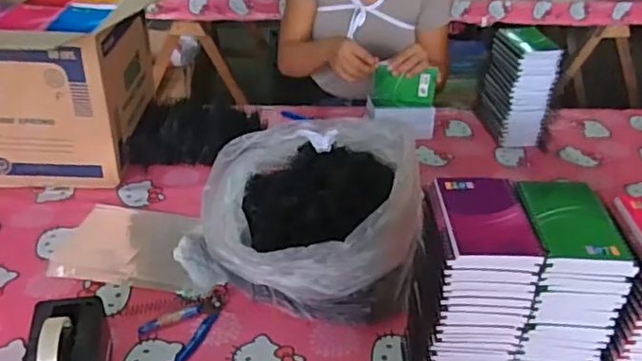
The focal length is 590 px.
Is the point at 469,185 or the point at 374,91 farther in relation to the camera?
the point at 374,91

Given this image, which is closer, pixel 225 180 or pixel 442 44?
pixel 225 180

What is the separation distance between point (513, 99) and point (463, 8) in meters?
1.206

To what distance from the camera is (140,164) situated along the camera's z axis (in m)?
1.164

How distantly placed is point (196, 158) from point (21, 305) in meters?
0.430

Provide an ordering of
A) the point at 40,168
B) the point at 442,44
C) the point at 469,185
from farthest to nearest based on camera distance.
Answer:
the point at 442,44 > the point at 40,168 > the point at 469,185

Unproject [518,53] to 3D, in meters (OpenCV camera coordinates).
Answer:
(0.406, -0.261, 1.202)

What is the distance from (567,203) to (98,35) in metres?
0.749

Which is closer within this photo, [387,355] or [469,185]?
[469,185]

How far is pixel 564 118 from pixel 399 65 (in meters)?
0.456

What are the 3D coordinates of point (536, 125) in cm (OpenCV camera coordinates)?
(46.3, -11.8, 126.0)

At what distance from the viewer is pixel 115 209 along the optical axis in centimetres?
104.8

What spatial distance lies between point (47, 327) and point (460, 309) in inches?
17.36

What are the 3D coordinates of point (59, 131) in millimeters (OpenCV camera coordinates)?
(-459, -86, 1040)

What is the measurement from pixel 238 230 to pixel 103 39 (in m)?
0.408

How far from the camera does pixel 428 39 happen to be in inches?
58.18

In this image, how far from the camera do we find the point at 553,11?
7.685 ft

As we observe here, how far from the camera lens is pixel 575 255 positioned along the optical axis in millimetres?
558

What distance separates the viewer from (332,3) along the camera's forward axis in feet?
4.870

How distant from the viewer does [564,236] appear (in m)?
0.580

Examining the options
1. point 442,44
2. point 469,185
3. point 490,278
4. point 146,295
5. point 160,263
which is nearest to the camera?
point 490,278

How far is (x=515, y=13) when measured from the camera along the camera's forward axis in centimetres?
230.4

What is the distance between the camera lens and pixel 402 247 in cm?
84.6
